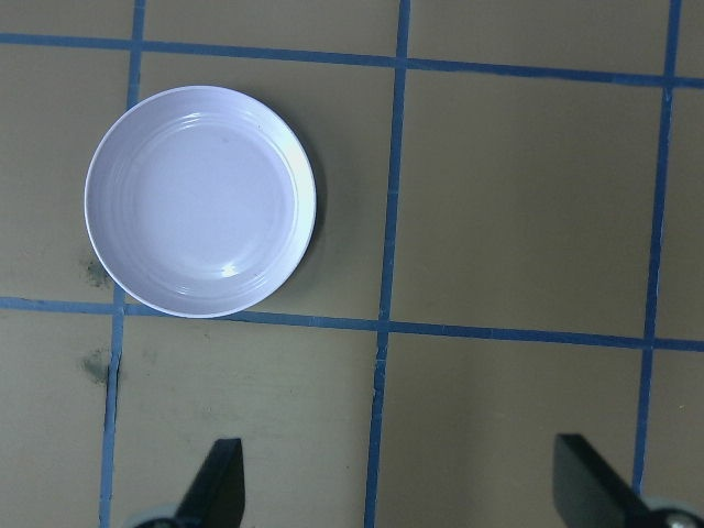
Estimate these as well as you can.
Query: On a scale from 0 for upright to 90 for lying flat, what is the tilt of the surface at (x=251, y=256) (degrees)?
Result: 85
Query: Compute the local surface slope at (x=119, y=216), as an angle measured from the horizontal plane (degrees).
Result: 27
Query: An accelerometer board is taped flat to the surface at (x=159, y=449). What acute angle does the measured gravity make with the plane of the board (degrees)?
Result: 90
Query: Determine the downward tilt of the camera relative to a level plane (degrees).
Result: 89
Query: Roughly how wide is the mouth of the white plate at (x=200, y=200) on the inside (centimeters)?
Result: 19
